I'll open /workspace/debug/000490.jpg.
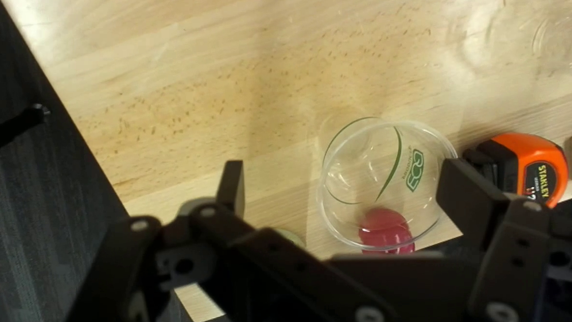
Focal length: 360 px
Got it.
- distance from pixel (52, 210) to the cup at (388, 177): 1372 millimeters
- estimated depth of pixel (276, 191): 339 millimeters
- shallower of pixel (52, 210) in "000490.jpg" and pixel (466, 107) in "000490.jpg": pixel (466, 107) in "000490.jpg"
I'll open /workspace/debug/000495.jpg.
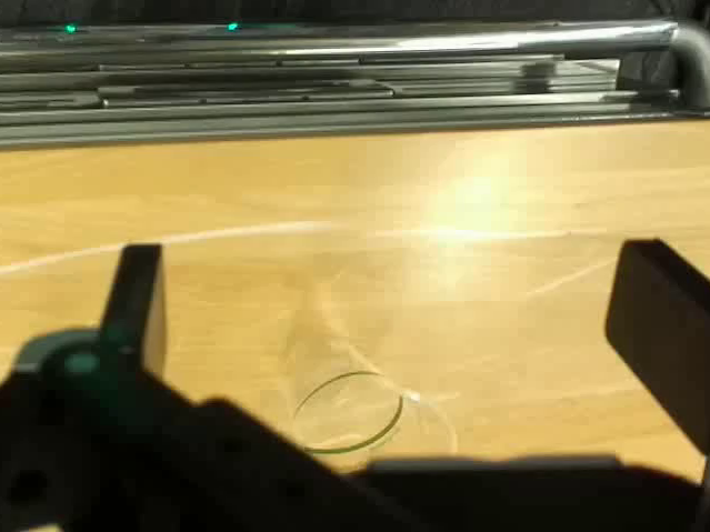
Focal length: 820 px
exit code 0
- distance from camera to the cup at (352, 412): 546 millimeters
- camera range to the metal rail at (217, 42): 496 millimeters
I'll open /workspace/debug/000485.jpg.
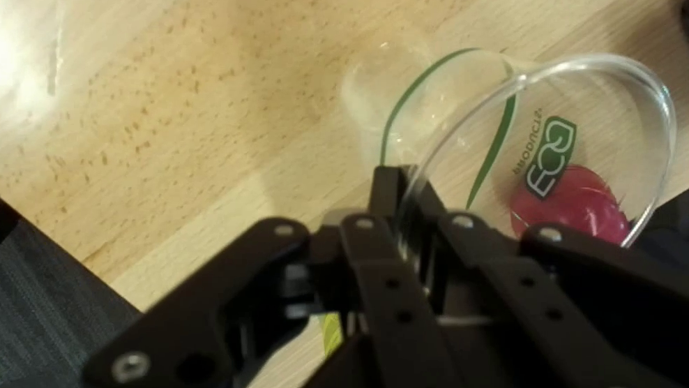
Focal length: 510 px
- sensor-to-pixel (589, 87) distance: 244 millimeters
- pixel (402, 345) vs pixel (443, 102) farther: pixel (443, 102)
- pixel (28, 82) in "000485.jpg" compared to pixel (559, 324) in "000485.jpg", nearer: pixel (559, 324) in "000485.jpg"
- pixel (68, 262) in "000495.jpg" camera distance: 459 millimeters
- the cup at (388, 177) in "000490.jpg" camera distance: 342 millimeters
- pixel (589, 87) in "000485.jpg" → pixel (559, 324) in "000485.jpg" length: 189 millimeters
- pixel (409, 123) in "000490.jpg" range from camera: 326 millimeters
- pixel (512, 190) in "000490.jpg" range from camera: 307 millimeters
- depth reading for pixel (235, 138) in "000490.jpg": 320 millimeters
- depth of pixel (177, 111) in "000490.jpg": 309 millimeters
